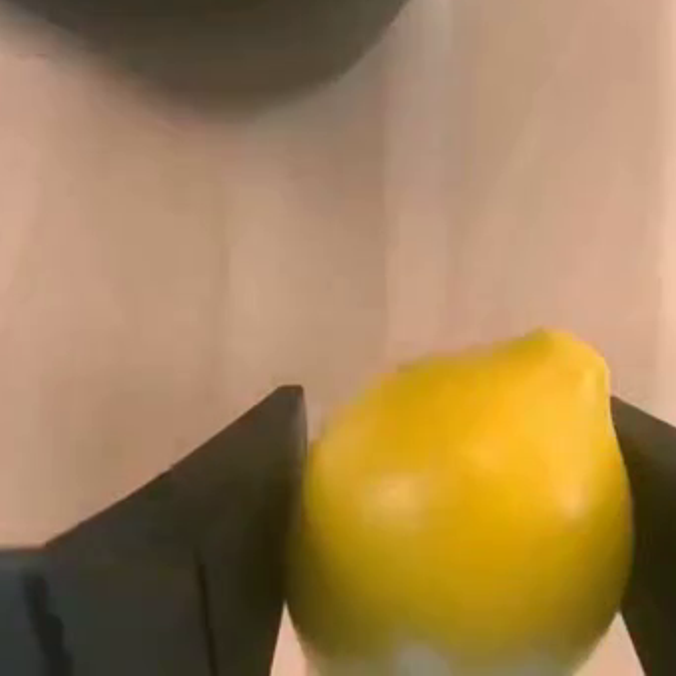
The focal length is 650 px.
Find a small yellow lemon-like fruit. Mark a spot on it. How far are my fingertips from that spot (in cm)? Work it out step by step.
Where the fingertips would meet: pixel (427, 428), depth ≈ 10.9 cm
Small yellow lemon-like fruit: pixel (459, 555), depth ≈ 7.0 cm
Ahead = object depth - fingertip depth = 7.0 - 10.9 = -3.9 cm
Right of the fingertips ≈ 0.0 cm
Down from the fingertips ≈ 0.7 cm
Total distance = √(ahead² + right² + down²) = √((-3.9)² + 0.0² + 0.7²) = 4.0 cm
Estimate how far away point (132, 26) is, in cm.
13.6
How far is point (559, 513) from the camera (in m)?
0.07
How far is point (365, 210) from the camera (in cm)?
14.0
